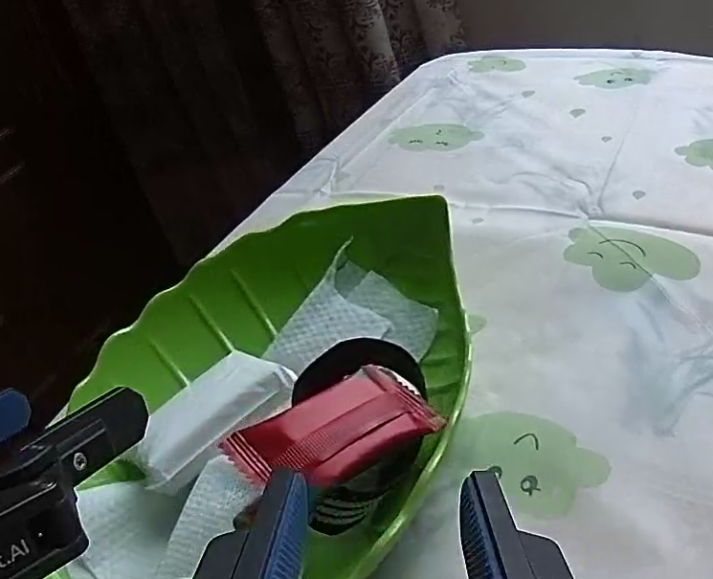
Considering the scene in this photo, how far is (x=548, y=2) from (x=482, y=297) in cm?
72.6

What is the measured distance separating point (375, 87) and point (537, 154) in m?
0.559

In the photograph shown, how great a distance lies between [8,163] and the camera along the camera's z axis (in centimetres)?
109.6

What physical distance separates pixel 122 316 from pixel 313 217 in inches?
48.48

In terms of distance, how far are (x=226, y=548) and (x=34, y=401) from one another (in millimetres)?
1378

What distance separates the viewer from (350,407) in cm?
19.1

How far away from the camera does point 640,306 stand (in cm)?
23.9

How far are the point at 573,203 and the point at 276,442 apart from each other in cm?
21.8

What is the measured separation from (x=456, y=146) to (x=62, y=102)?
1095 millimetres

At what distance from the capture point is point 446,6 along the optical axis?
32.85 inches

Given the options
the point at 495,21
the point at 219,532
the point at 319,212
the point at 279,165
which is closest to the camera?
the point at 219,532

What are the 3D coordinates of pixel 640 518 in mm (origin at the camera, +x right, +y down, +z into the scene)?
(95, 75, 170)

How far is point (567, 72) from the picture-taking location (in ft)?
1.464

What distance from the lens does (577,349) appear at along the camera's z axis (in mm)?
234

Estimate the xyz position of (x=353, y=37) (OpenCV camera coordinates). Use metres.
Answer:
(-0.007, -0.375, 0.822)

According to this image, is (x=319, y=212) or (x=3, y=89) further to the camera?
(x=3, y=89)

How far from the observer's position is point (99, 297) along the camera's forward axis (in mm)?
1330

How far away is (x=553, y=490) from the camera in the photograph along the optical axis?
18.9 centimetres

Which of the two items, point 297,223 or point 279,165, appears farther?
point 279,165

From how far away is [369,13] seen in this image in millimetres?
795

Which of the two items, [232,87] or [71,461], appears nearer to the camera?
[71,461]

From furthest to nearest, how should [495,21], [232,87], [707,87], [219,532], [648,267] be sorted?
[232,87]
[495,21]
[707,87]
[648,267]
[219,532]

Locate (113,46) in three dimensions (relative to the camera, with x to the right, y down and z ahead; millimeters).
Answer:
(-484, -489, 1034)
